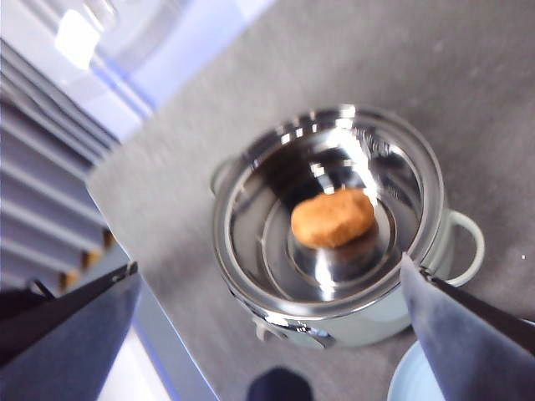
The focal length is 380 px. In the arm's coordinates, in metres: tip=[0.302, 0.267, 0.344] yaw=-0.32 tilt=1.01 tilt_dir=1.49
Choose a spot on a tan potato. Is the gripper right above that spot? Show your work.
Tan potato: pixel (328, 220)
Spot straight below the gripper: (382, 394)
Gap right in the image ≈ -0.021 m
Gap up in the image ≈ 0.151 m
Image right, in the arm's axes = (cos(yaw), sin(yaw)) = (cos(-0.32), sin(-0.32)) = (0.949, -0.315)
Image up, in the arm's axes = (-sin(yaw), cos(yaw)) = (0.315, 0.949)
Move = gap right × image right + gap up × image up = -0.021 × (0.949, -0.315) + 0.151 × (0.315, 0.949) = (0.028, 0.150) m
New position = tip + move = (0.302, 0.267) + (0.028, 0.150) = (0.330, 0.417) m
Distance to move = √(0.028² + 0.150²) = 0.153 m
Lined up (within 0.02 m)? 0.153 ≥ 0.02, so no
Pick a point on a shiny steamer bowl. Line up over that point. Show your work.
Shiny steamer bowl: pixel (305, 292)
Spot straight below the gripper: (382, 394)
Gap right in the image ≈ -0.068 m
Gap up in the image ≈ 0.103 m
Image right, in the arm's axes = (cos(yaw), sin(yaw)) = (cos(-0.32), sin(-0.32)) = (0.949, -0.315)
Image up, in the arm's axes = (-sin(yaw), cos(yaw)) = (0.315, 0.949)
Move = gap right × image right + gap up × image up = -0.068 × (0.949, -0.315) + 0.103 × (0.315, 0.949) = (-0.032, 0.119) m
New position = tip + move = (0.302, 0.267) + (-0.032, 0.119) = (0.270, 0.386) m
Distance to move = √((-0.032)² + 0.119²) = 0.123 m
Lined up to begin with (within 0.02 m)? 0.123 ≥ 0.02, so no
